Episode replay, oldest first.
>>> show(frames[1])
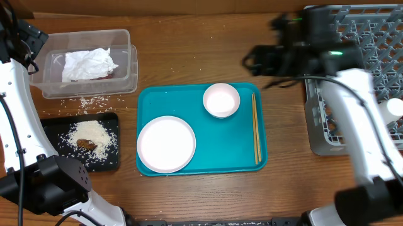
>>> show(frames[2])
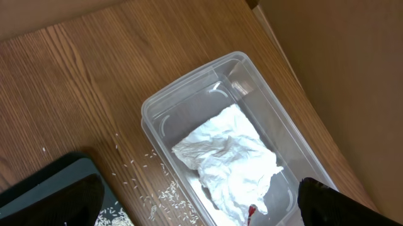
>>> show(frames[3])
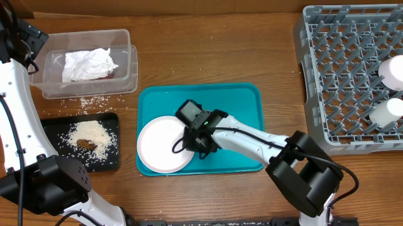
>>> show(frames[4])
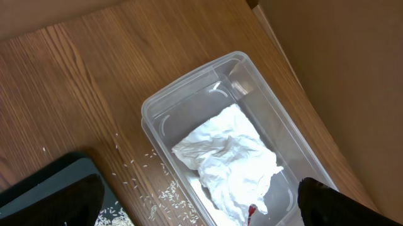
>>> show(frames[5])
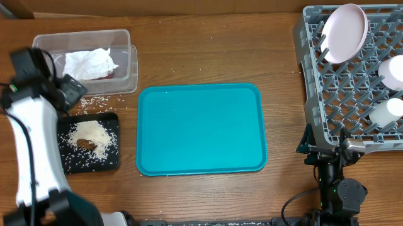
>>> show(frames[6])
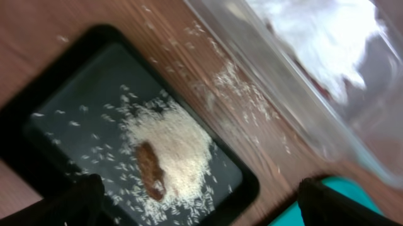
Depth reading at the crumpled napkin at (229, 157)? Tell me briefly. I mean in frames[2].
Roughly 33.3 cm from the viewpoint.
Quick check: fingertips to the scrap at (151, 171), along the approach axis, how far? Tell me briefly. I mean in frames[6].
13.2 cm along the approach axis.
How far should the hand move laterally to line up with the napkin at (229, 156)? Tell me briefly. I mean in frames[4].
About 4.5 cm right, I think.
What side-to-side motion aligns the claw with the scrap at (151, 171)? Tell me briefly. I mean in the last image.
Roughly 6.5 cm left for the scrap at (151, 171).
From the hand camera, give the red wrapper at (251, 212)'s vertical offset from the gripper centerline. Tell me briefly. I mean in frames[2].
22.4 cm down in the wrist view.
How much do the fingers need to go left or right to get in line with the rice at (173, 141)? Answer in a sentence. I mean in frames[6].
It comes to 3.7 cm left.
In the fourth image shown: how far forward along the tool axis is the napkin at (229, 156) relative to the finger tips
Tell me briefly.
19.9 cm ahead.
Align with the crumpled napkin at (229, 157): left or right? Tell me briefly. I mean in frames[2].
Right, I think.
